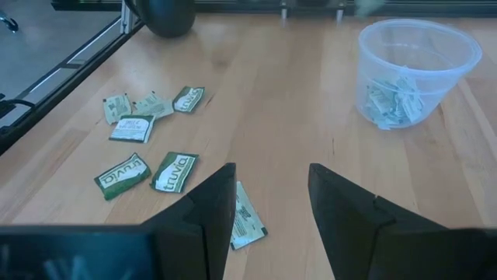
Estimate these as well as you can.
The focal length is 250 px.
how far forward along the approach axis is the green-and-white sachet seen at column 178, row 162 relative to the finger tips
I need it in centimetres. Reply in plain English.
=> Only counting the approach direction, the green-and-white sachet seen at column 178, row 162 is forward of the fingertip plane by 15.3cm.
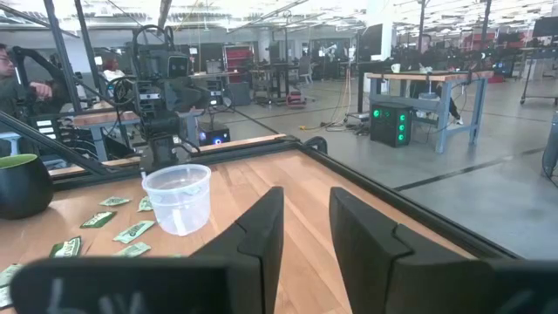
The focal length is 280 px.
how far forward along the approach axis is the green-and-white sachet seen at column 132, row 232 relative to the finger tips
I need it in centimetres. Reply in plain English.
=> Only counting the approach direction, the green-and-white sachet seen at column 132, row 232 is forward of the fingertip plane by 29.2cm.
